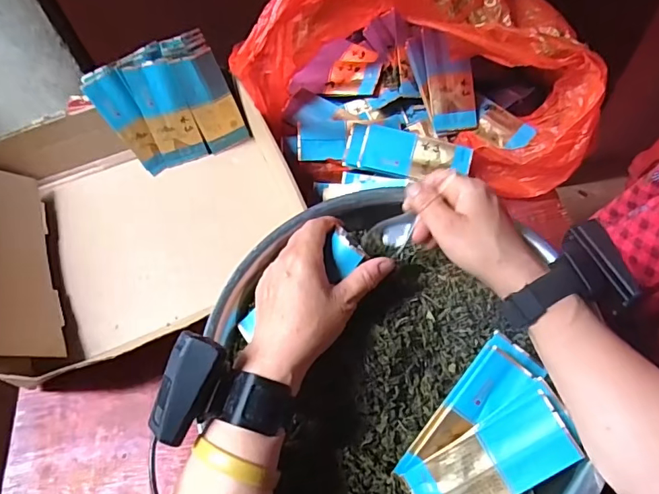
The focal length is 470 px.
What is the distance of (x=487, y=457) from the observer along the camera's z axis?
358mm

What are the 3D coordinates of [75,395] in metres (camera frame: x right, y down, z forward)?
(-0.256, 0.151, 0.505)

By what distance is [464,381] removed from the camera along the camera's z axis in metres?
0.386

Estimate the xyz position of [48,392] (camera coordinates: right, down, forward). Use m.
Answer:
(-0.284, 0.149, 0.510)

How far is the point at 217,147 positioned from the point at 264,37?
211 mm

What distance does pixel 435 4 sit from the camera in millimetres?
513

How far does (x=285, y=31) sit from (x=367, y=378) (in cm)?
40.8

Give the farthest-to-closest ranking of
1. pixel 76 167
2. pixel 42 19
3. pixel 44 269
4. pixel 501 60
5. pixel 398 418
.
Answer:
pixel 42 19 > pixel 76 167 > pixel 44 269 > pixel 501 60 > pixel 398 418

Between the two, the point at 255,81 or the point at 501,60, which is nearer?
the point at 501,60

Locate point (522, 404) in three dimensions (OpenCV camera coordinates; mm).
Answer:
(152, 124, 361)

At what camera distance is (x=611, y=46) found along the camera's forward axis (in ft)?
2.786

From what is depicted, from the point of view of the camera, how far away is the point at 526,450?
35.0cm

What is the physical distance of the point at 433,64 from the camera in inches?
22.55

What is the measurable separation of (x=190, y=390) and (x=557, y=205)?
18.33 inches

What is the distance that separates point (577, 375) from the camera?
0.325 metres

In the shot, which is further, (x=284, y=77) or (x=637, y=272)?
(x=284, y=77)

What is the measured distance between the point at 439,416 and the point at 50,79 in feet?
2.615

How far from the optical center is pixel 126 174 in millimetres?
639

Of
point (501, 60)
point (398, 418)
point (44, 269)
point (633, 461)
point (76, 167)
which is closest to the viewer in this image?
point (633, 461)

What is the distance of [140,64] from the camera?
580mm

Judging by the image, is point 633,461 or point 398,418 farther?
point 398,418

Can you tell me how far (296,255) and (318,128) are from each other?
269 millimetres
